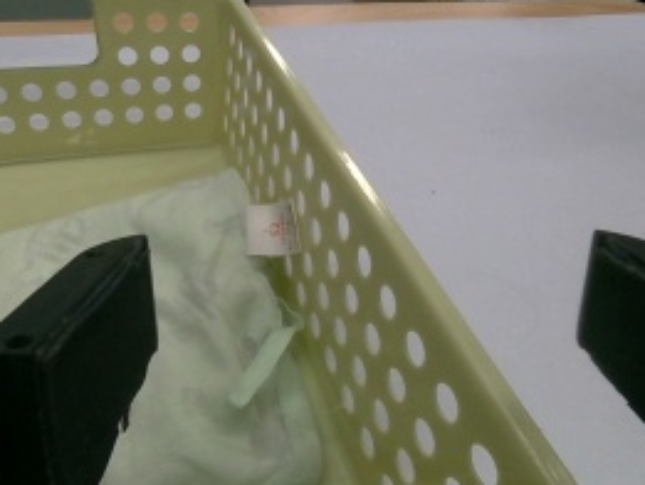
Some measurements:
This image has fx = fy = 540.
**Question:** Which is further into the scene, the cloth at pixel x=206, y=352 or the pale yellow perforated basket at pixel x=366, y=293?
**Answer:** The cloth.

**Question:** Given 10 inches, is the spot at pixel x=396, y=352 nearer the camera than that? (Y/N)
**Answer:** Y.

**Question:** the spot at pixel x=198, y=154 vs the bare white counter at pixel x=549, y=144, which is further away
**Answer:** The bare white counter at pixel x=549, y=144.

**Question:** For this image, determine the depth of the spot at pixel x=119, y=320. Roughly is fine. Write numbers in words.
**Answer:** Three inches.

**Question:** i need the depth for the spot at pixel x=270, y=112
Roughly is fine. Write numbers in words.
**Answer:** Eight inches.

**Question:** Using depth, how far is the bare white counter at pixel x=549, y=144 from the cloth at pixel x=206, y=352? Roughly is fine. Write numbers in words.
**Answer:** Eleven inches.

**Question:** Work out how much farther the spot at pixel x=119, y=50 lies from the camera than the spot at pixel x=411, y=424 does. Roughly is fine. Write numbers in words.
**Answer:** Four inches.

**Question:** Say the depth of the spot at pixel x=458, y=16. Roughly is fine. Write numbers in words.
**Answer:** Twenty-two inches.

